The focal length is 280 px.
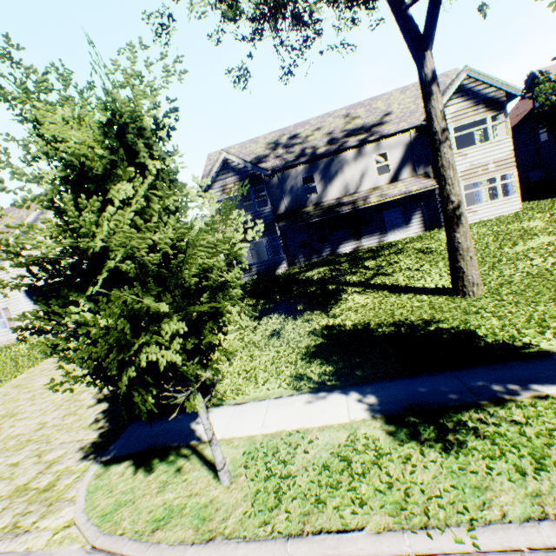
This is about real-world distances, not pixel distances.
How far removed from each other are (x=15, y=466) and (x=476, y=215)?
76.4 feet

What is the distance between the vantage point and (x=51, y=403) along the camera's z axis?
32.2ft

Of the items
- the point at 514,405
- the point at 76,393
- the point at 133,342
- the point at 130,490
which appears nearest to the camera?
the point at 133,342

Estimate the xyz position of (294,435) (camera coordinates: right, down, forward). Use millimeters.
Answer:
(313, 2911, 5133)

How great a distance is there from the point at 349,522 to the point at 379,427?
66.0 inches

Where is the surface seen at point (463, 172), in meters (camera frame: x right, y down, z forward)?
(11.48, -6.53, 17.20)

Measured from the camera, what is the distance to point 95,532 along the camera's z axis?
4207 mm

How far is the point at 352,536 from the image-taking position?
10.6 feet

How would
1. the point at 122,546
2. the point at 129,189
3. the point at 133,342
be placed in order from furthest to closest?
the point at 122,546 > the point at 133,342 > the point at 129,189

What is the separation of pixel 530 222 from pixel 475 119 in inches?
284

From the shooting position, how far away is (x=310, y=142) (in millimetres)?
20844

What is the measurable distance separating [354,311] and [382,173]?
23.0 metres

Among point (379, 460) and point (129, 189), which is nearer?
point (129, 189)

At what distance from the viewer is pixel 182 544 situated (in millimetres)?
3684

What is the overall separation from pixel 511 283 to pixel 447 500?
8.12 meters

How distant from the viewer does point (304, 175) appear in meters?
19.7

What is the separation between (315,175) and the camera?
1955 centimetres

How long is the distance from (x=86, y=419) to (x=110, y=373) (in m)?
6.88

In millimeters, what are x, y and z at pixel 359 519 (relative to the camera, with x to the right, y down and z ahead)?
(994, 2959, 3400)

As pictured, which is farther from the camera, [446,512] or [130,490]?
[130,490]

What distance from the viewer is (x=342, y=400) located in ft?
19.0

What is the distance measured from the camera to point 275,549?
10.9 ft

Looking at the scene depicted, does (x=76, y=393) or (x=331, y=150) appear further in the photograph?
(x=331, y=150)
